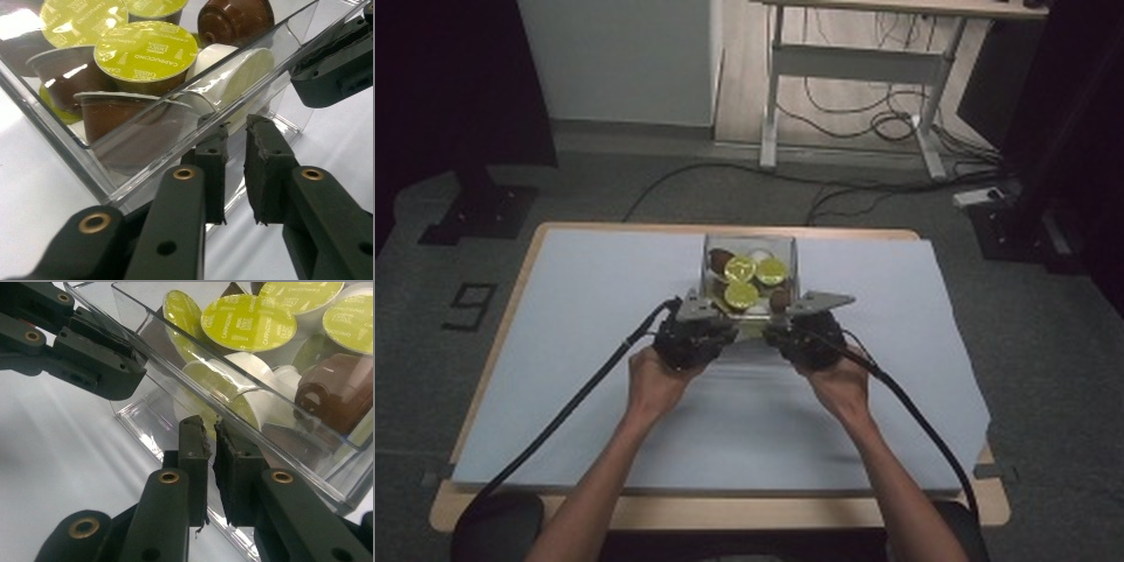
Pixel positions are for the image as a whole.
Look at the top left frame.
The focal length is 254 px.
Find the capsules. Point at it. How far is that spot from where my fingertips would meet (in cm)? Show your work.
Where the fingertips would meet: pixel (239, 157), depth ≈ 11.4 cm
Capsules: pixel (146, 52), depth ≈ 12.4 cm
Forward = object depth - fingertip depth = 12.4 - 11.4 = 1.0 cm
Right of the fingertips ≈ -4.5 cm
Down from the fingertips ≈ -5.1 cm
Total distance = √(forward² + right² + down²) = √(1.0² + (-4.5)² + (-5.1)²) = 6.9 cm
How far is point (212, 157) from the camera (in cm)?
7.7
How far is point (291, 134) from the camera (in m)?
0.216
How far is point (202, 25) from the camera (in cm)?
16.5
